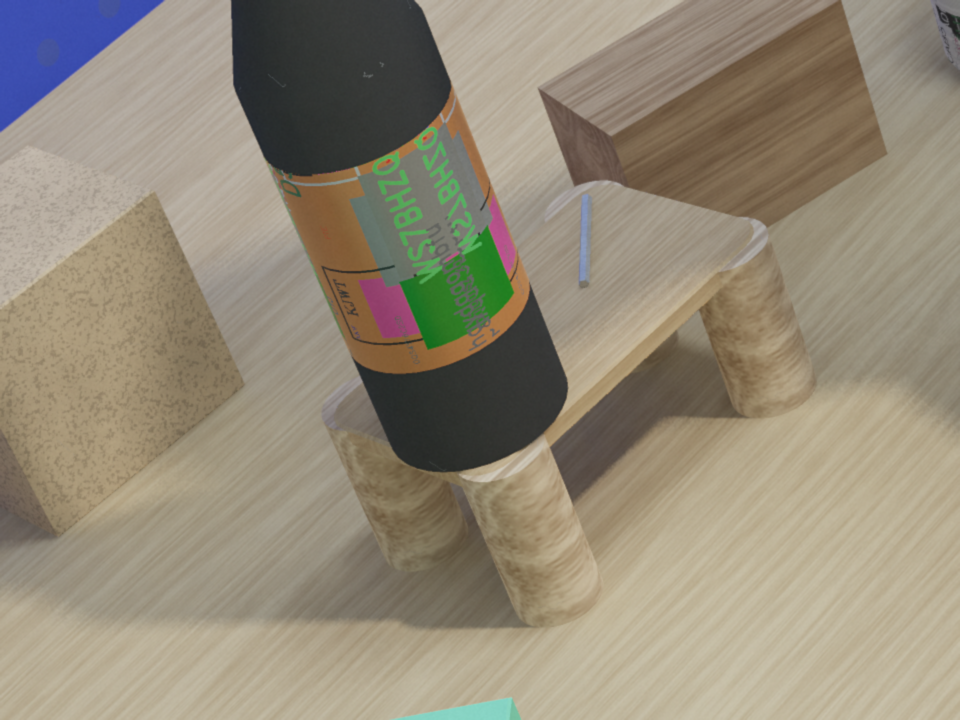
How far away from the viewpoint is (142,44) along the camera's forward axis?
4.612ft

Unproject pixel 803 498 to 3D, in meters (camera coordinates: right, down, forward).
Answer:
(0.104, 0.045, 0.996)

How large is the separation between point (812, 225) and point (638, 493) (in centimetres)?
14.6

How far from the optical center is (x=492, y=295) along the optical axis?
0.932m

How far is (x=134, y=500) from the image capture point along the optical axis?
1.118 m

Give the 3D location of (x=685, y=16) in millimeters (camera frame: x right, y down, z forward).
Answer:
(75, -125, 1126)

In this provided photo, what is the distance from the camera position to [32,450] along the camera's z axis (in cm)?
109.7

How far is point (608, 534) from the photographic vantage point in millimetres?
1013

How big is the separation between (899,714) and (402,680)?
0.170 m

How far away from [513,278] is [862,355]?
161mm

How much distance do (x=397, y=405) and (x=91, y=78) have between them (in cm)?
49.0

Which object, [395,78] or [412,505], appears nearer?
[395,78]

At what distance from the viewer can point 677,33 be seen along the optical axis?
1118 millimetres

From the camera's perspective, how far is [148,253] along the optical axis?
1109 mm

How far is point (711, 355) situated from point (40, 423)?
9.38 inches

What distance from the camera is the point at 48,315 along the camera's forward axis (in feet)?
3.566

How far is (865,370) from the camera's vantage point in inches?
40.88

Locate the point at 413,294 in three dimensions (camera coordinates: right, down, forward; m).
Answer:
(-0.020, -0.019, 0.919)

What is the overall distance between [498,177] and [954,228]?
8.08 inches
